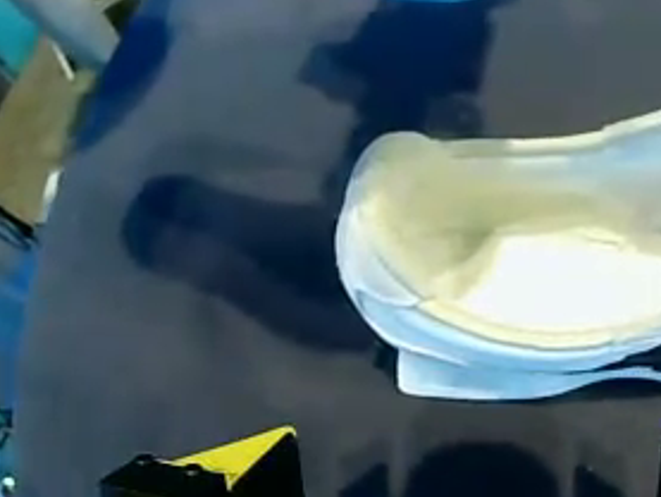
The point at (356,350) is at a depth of 239 mm.
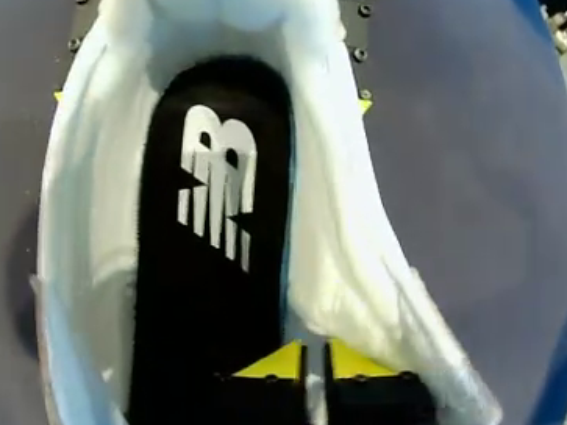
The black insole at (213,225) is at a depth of 121 mm.
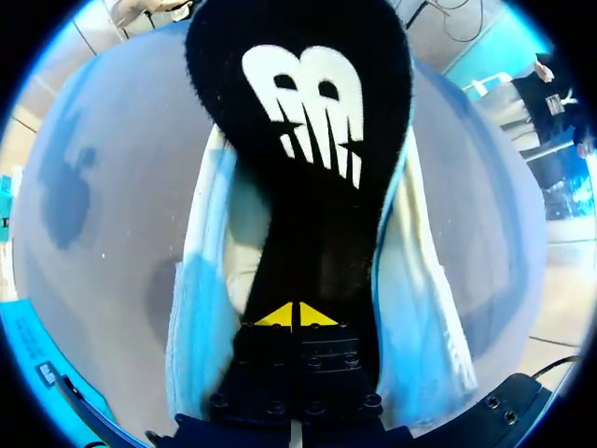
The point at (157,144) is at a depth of 134 mm.
